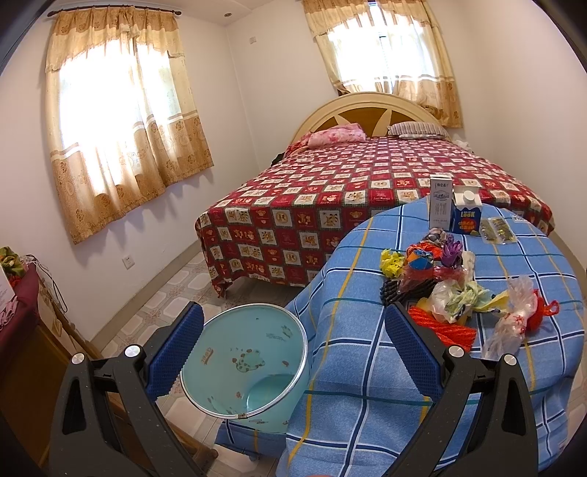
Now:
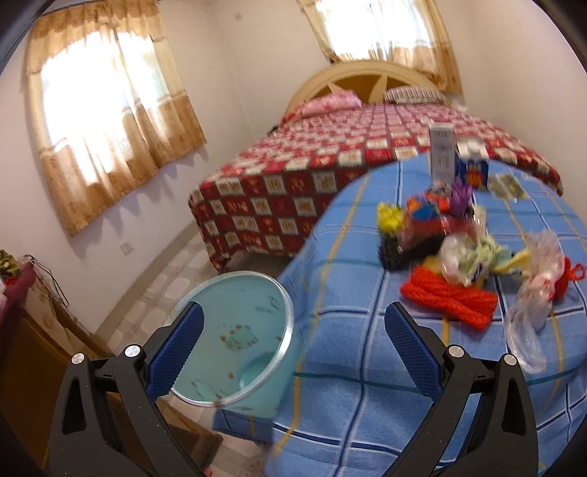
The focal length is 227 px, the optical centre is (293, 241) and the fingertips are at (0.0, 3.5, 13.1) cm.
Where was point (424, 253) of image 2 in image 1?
[418, 295]
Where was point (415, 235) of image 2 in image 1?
[411, 281]
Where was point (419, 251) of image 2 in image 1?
[415, 294]
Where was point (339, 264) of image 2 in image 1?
[347, 301]
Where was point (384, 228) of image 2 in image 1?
[386, 272]
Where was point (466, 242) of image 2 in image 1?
[454, 287]
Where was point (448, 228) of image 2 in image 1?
[439, 275]
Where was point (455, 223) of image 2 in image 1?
[445, 271]
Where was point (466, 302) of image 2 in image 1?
[450, 336]
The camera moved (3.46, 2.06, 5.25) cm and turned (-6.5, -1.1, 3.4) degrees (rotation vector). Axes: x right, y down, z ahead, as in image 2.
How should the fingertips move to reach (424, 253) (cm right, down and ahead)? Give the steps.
Match in image 1: (418, 295)
Lens distortion: too large to triangulate
Depth ≈ 25.5 cm
Right of the camera ≈ 16.7 cm
Down from the camera ≈ 1.6 cm
From the fingertips = (right, down, depth) - fingertips = (16.7, 1.6, 25.5) - (0.0, 3.5, 13.1) = (16.7, -1.9, 12.4) cm
Between the fingers? no
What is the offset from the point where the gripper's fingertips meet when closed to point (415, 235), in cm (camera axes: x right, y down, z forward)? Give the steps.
Match in image 1: (411, 281)
Lens distortion: too large to triangulate
Depth ≈ 24.7 cm
Right of the camera ≈ 14.7 cm
Down from the camera ≈ -0.7 cm
From the fingertips = (right, down, depth) - fingertips = (14.7, -0.7, 24.7) - (0.0, 3.5, 13.1) = (14.7, -4.2, 11.6) cm
Between the fingers? no
